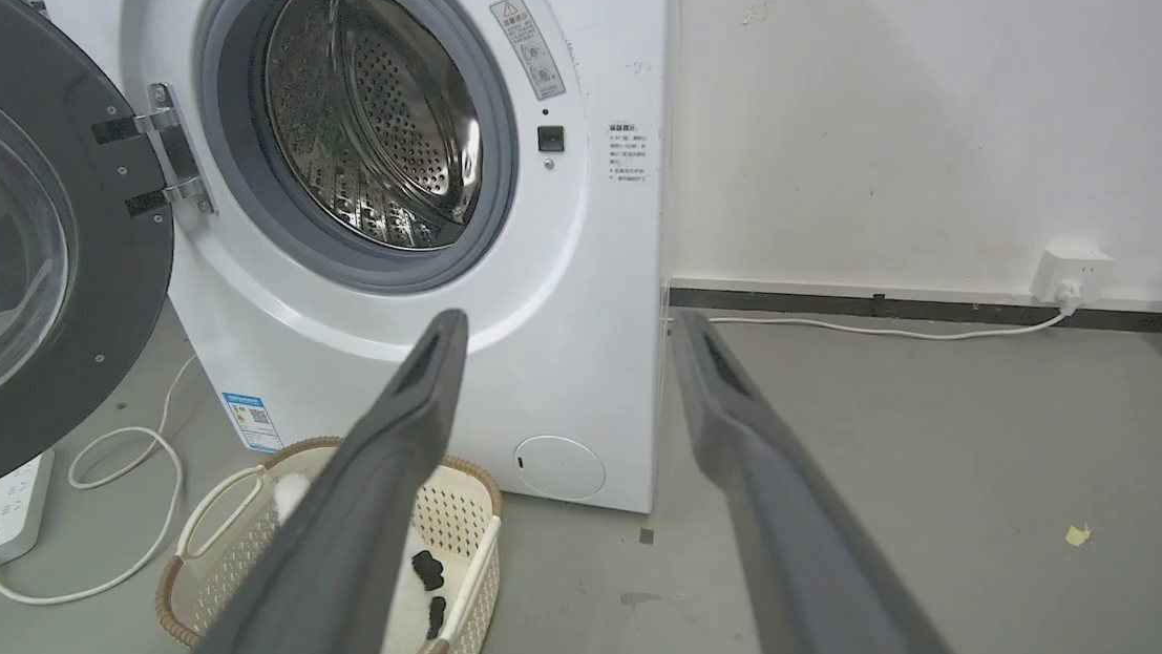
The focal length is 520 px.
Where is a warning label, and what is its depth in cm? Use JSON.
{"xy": [509, 9], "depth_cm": 40.2}
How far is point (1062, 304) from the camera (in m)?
0.864
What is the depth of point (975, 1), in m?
0.725
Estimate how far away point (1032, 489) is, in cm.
64.5
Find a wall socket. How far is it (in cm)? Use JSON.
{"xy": [1069, 265], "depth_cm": 84.3}
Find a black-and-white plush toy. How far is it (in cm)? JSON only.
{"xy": [416, 616], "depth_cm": 49.5}
